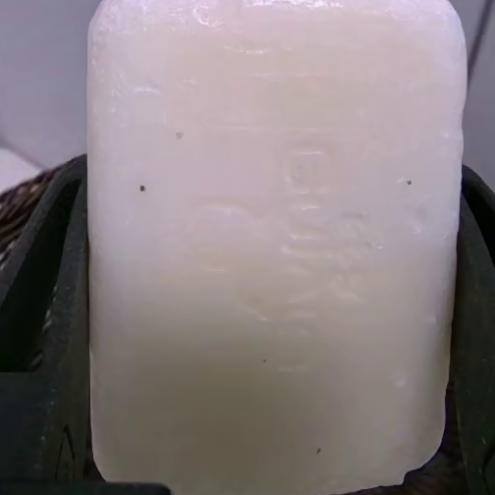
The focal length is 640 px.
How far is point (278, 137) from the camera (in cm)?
10.3
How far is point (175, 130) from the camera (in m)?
0.10
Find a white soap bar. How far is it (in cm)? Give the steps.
Pixel: (275, 90)
Edges: (90, 240), (455, 240)
Span in pixels = 455 - 90 = 365 px
Actual span ≈ 6.2 cm
Distance from the camera = focal length · actual span / span in pixels = 640 · 6.2 / 365 = 10.9 cm
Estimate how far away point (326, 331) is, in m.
0.11
